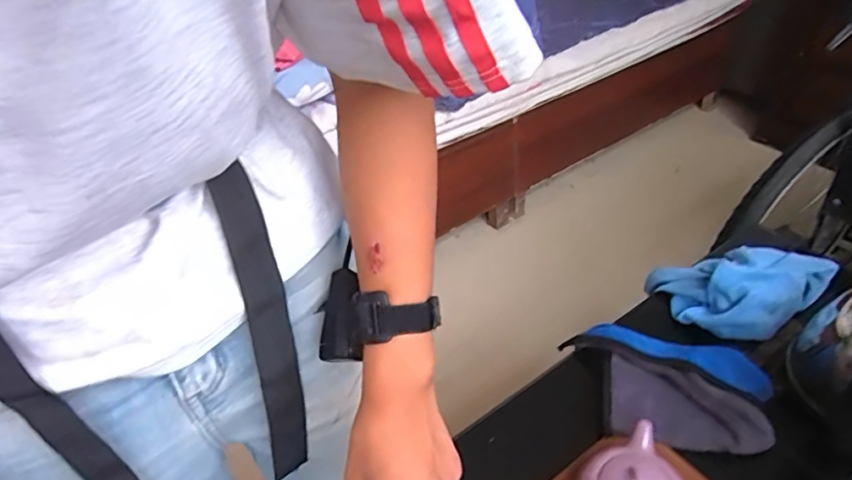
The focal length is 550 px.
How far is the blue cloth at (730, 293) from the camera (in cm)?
72.6
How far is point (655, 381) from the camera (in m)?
0.60
